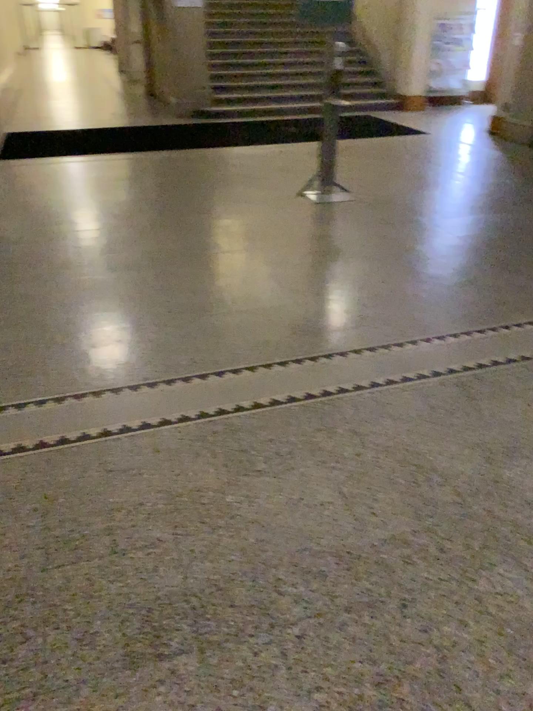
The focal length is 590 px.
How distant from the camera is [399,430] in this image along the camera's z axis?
2.42 meters

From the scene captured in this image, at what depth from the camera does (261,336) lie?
3174 millimetres

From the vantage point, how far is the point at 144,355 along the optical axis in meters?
2.96

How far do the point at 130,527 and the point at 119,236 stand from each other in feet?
10.1

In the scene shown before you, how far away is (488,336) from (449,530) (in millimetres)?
1510

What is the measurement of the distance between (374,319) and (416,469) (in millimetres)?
1290

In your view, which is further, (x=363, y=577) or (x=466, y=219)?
(x=466, y=219)

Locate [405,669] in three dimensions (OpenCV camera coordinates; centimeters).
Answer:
(36, 84, 153)

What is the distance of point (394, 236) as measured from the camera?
4520mm

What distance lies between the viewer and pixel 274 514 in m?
2.02

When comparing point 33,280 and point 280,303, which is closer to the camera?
point 280,303

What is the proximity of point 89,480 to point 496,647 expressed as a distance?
4.69 ft

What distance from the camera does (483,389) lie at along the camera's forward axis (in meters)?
2.71

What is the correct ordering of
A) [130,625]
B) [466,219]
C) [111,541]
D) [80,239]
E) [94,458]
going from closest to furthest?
[130,625], [111,541], [94,458], [80,239], [466,219]

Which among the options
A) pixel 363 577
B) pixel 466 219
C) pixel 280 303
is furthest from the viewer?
pixel 466 219

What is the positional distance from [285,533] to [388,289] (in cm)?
214

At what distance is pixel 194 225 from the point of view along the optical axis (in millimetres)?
4809

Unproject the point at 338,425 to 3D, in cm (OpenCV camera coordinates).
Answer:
(31, 32, 246)

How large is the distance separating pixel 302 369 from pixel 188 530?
3.73 feet

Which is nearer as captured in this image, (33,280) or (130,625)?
(130,625)

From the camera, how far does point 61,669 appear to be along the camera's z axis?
1.53 m

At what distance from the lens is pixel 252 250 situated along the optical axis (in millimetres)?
4309

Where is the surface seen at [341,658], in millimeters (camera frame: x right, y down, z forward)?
(201, 819, 1551)
